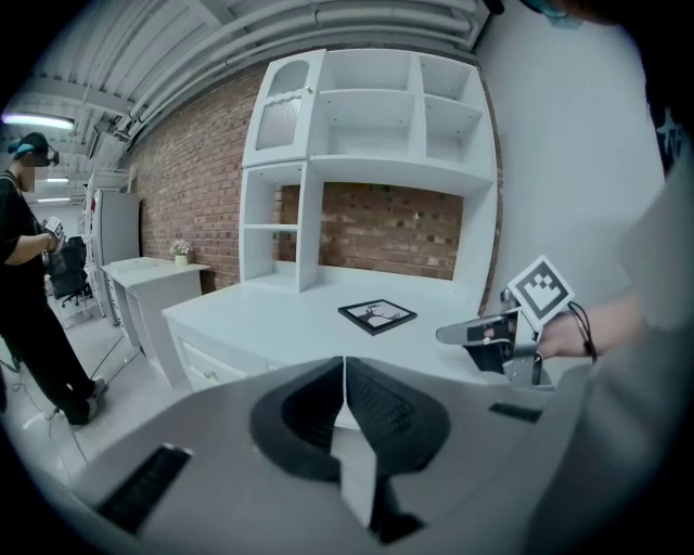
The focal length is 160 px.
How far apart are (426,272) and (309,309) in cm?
66.0

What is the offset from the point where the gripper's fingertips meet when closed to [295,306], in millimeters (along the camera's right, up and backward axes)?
(-162, -37, -383)

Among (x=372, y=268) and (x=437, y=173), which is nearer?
(x=437, y=173)

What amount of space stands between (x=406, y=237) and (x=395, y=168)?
0.37 meters

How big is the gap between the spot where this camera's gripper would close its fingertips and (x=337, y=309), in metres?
0.38

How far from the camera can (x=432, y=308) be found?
1.855 ft

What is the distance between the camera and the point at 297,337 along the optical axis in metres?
0.34

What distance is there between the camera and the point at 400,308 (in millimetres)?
529

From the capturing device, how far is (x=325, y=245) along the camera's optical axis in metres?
0.88

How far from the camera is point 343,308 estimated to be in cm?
49.1

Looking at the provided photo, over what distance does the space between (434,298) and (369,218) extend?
19.94 inches

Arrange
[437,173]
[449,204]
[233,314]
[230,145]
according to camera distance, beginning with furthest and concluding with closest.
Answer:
[230,145] > [449,204] > [437,173] > [233,314]

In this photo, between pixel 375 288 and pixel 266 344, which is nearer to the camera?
pixel 266 344

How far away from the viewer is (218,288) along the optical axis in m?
1.05

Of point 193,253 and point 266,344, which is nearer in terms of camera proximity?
point 266,344

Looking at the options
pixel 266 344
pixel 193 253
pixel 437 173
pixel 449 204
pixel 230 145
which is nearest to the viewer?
pixel 266 344

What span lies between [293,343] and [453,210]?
0.94 metres

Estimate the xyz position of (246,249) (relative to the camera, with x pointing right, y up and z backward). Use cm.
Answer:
(-42.2, 11.8, -63.7)

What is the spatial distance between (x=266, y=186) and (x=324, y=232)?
37.4 cm

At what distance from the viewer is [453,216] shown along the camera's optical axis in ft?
2.45

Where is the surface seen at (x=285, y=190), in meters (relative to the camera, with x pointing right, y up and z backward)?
(-0.340, 0.500, -0.843)

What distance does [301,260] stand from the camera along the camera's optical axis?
608 mm

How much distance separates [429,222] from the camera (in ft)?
2.54

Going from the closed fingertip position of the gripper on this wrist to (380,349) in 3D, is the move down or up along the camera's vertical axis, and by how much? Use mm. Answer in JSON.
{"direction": "down", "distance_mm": 99}

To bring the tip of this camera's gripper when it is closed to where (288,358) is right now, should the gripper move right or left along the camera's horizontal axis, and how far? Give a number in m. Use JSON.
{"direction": "left", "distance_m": 0.111}

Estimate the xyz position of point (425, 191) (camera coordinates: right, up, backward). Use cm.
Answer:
(41.8, 44.8, -74.5)

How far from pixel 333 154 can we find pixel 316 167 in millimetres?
222
